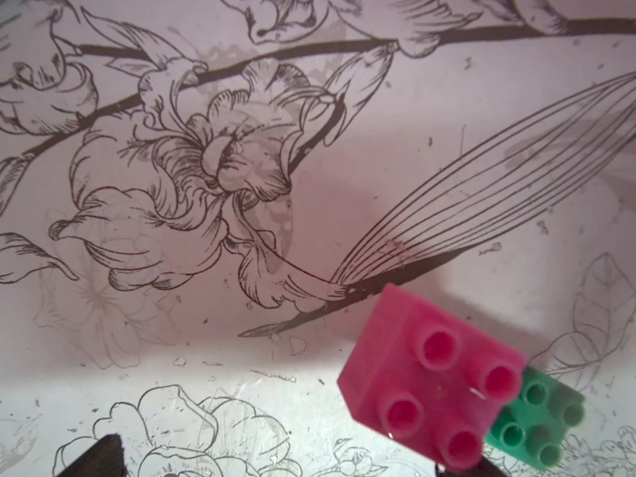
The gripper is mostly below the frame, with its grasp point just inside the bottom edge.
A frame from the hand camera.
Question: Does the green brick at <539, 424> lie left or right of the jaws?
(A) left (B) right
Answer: (B) right

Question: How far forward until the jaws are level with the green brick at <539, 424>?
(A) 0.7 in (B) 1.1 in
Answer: (A) 0.7 in

